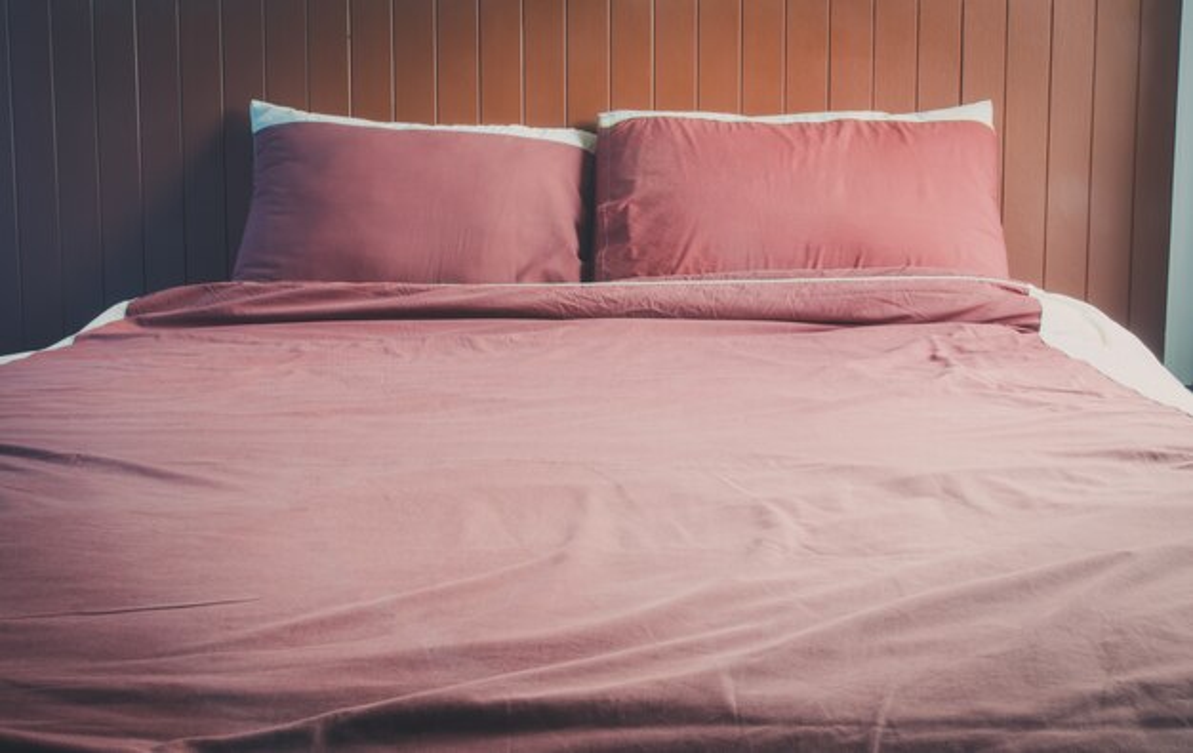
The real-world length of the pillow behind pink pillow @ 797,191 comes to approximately 0.67m.
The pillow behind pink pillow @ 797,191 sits 2.39m from the camera.
